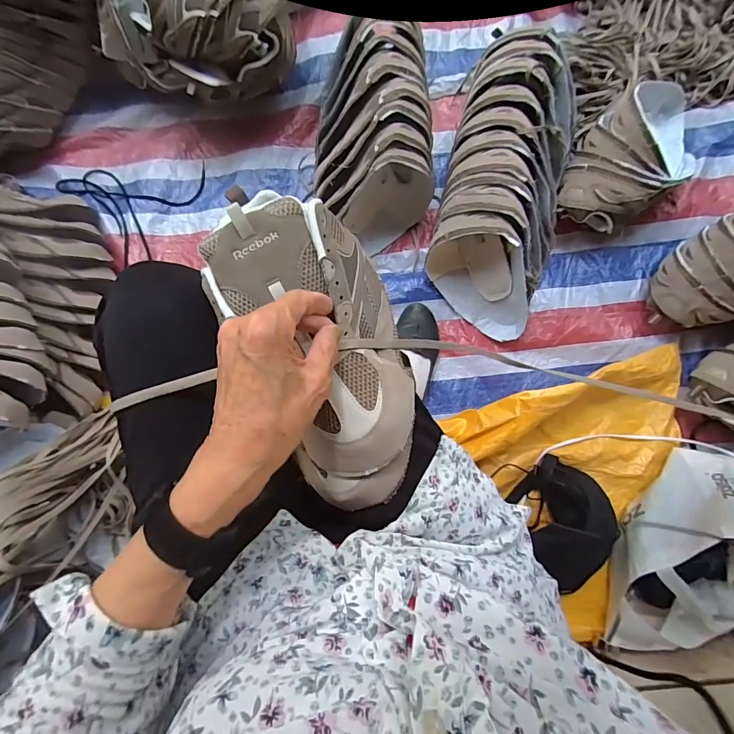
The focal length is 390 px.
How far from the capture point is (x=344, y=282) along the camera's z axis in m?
0.318

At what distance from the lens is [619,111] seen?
2.311 ft

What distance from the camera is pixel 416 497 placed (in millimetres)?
328

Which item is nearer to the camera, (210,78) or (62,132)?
(210,78)

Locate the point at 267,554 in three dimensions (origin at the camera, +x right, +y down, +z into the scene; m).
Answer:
(-0.081, 0.153, 0.314)

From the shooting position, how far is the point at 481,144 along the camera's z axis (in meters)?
0.694

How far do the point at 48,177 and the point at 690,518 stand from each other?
1.388 m

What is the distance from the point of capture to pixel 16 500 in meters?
0.463

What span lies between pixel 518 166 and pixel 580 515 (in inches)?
24.04

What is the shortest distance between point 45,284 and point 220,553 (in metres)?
0.678

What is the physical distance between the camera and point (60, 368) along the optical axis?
2.250 feet

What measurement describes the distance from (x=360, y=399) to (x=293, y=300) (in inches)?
3.60

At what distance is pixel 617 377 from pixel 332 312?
605 mm

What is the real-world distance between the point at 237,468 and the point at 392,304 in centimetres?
63.0

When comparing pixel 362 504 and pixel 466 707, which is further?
pixel 362 504

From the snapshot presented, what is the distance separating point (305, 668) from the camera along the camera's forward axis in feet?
0.674

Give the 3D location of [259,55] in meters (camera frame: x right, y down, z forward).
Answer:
(-0.189, -0.546, 0.676)

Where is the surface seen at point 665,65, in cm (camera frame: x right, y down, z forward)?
(62.1, -62.7, 80.1)

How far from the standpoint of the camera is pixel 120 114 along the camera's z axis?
840mm

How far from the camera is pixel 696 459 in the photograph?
0.725 m

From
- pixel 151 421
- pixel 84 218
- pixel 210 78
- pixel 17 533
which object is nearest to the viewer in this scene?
pixel 151 421

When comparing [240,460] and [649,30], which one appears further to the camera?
[649,30]

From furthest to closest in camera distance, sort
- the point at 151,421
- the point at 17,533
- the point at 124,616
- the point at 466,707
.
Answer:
1. the point at 17,533
2. the point at 151,421
3. the point at 124,616
4. the point at 466,707
